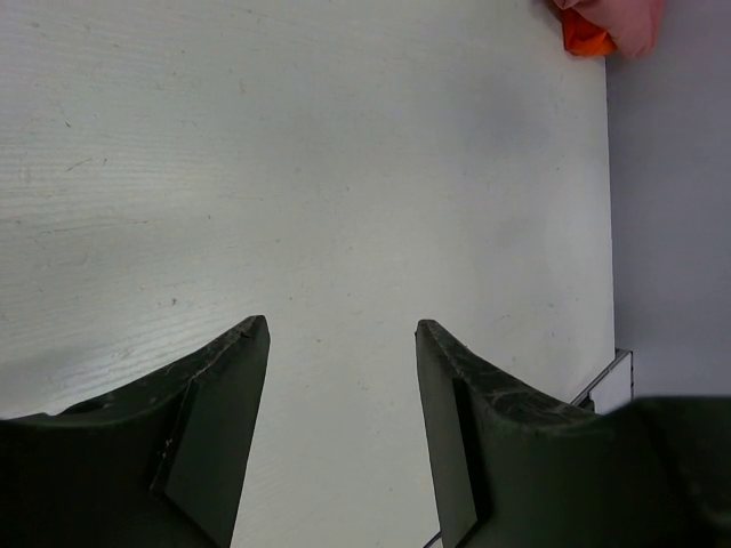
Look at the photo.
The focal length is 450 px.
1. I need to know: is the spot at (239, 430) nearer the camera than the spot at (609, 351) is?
yes
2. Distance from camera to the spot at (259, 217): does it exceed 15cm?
yes
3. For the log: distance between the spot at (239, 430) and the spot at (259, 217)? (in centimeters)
15.1
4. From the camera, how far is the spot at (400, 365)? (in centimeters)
33.8
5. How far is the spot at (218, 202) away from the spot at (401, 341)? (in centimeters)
17.3
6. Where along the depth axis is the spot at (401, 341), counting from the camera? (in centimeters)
33.7
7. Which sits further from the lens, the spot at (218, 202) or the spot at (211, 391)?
spot at (218, 202)
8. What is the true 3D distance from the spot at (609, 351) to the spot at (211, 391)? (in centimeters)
73.8
